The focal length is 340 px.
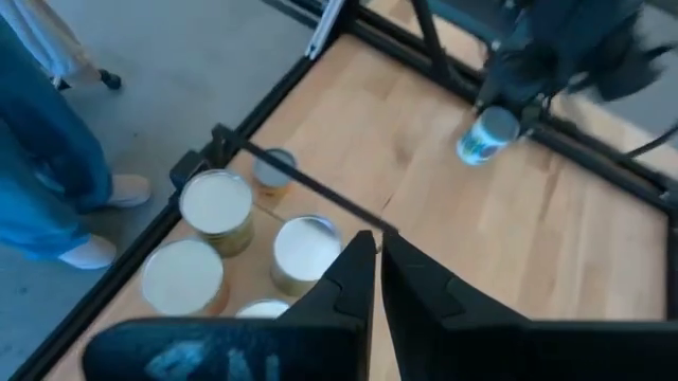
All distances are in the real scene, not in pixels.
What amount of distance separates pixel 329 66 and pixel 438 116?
22.1 cm

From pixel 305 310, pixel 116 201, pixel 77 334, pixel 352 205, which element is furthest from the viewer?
pixel 116 201

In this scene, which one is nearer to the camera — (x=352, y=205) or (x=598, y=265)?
(x=352, y=205)

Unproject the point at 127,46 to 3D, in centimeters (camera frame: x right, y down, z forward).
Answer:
(-93.5, -62.6, 150.8)

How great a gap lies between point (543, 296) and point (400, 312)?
0.549 meters

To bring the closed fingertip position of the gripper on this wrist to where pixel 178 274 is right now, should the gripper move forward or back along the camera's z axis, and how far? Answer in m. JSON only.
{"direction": "forward", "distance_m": 0.189}

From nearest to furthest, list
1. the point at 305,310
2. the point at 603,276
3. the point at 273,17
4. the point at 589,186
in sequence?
1. the point at 305,310
2. the point at 603,276
3. the point at 589,186
4. the point at 273,17

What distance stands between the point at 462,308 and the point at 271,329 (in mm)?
40

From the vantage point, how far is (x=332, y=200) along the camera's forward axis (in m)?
0.319

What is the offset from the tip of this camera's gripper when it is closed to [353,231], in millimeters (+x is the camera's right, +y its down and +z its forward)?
(11, 46, 393)

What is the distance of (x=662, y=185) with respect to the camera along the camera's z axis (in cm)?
65.4

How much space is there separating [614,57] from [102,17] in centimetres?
194.0

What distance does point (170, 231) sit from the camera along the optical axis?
1.474 feet

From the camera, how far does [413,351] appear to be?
0.240ft

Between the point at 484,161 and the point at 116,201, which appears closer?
the point at 484,161

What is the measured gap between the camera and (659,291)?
568 millimetres

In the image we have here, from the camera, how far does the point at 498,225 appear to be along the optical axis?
0.559m

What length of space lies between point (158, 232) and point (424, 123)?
0.462m

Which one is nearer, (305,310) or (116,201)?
(305,310)

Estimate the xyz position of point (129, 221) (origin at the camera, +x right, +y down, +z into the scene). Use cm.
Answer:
(-72.6, 12.0, 118.6)

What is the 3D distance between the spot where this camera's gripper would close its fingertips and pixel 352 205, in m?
0.210

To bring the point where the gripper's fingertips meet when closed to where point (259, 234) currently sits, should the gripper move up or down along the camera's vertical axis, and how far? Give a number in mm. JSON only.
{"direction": "down", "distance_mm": 40}

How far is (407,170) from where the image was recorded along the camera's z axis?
56.9 cm

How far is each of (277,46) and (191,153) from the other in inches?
54.91

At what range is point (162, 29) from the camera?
1.590 meters

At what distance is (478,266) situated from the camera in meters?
0.520

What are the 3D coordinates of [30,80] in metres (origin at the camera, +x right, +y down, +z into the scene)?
(-0.645, -0.222, 0.712)
